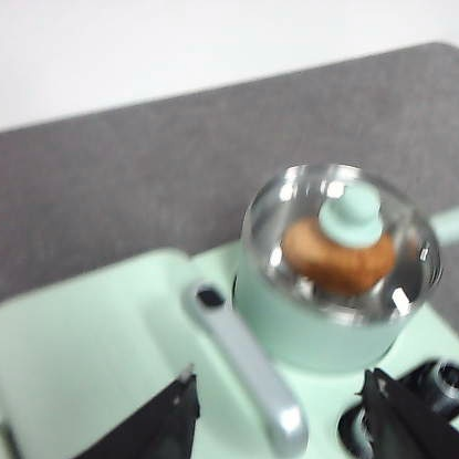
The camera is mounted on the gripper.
**Question:** Along the gripper's pointing direction, how far is the fingertip plane from the steamer?
**Answer:** ~21.7 centimetres

**Question:** How far in front of the tool tip does the orange-brown potato sit along the gripper's pointing direction, ignoring sideways offset?
**Answer:** ~26.5 centimetres

**Question:** What's the sideways correction so the jaws line up with the steamer?
**Answer:** Right 1.7 centimetres

**Question:** Exercise: find the lateral displacement from the fingertips to the orange-brown potato.
**Answer:** Right 4.1 centimetres

